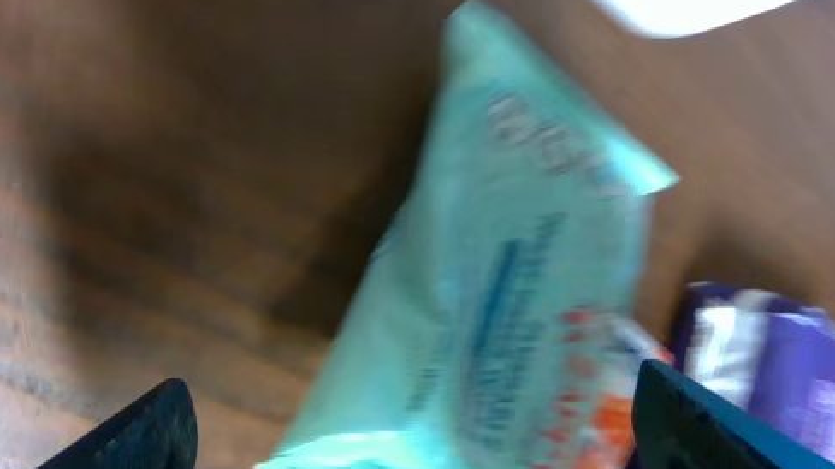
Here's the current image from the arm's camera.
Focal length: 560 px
remaining stroke from the fingertips to the purple pack: 9.6 centimeters
remaining stroke from the fingertips to the packet seen at [442, 423]: 1.7 centimeters
the packet seen at [442, 423] L-R distance from jaws: right: 0.9 centimeters
in-hand camera vertical offset from the gripper's centerline to the packet seen at [442, 423]: down: 1.8 centimeters
